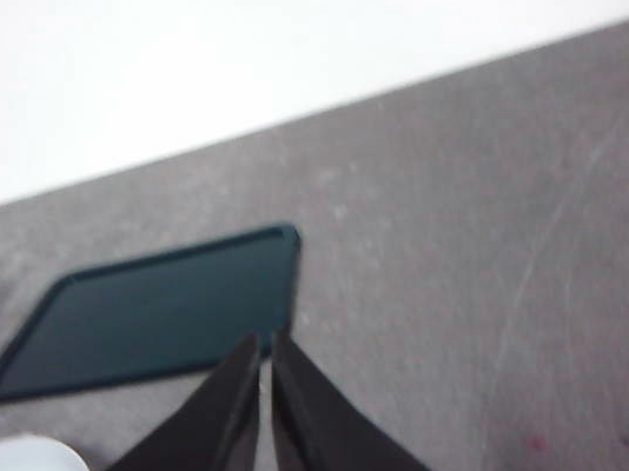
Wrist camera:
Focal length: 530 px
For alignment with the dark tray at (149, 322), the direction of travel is left.
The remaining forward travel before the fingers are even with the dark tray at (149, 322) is 275 mm.
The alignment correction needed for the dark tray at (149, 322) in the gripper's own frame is 94 mm left and 165 mm down.
